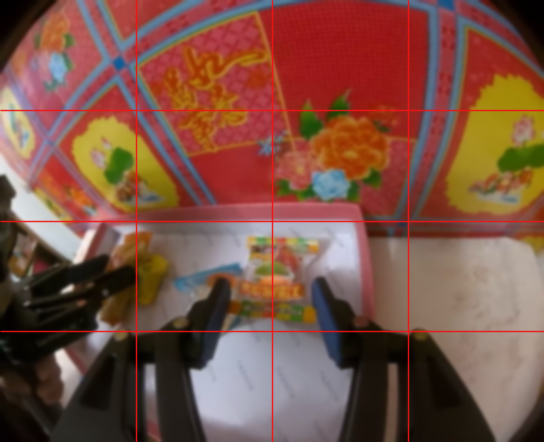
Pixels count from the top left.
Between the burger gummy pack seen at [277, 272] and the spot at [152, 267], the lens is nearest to the burger gummy pack seen at [277, 272].
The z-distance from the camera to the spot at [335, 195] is 125 millimeters.
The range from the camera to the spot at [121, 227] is 203 millimeters.
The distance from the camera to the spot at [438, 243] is 127 millimeters.
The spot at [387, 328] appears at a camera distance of 108 millimeters.
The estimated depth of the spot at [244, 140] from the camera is 102 millimeters.
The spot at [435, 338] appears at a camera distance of 91 millimeters.
